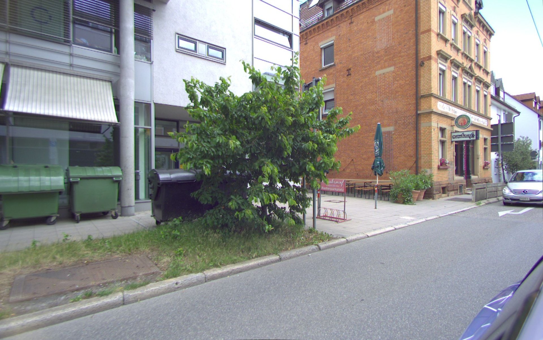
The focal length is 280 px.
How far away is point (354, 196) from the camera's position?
14839 mm

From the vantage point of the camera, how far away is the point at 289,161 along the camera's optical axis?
19.1ft

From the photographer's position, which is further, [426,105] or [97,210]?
[426,105]

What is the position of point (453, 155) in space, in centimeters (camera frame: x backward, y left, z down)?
(-1590, -1050, -59)

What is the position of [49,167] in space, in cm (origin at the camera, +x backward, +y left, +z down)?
(-726, 566, 2)

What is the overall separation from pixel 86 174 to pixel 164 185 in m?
2.67

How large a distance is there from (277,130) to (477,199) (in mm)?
12473

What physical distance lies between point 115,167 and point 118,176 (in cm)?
39

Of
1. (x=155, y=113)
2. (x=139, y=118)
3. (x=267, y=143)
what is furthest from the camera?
(x=155, y=113)

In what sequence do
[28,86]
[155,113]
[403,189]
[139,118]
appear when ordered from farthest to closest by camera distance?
[403,189], [155,113], [139,118], [28,86]

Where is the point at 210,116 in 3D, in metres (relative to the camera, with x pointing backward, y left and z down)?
(-5.11, 1.04, -0.88)

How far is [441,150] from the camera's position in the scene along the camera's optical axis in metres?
14.7

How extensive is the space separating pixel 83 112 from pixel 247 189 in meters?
5.18

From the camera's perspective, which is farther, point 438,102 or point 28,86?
point 438,102

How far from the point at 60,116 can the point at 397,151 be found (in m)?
15.1

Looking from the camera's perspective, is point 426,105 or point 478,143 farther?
point 478,143

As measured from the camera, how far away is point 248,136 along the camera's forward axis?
611 cm

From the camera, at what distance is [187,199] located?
6889mm

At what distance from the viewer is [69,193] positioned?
7.65 meters

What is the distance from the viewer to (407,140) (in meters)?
15.2

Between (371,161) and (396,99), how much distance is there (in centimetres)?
366

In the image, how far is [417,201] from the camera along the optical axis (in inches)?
523

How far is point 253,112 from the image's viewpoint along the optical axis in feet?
18.0
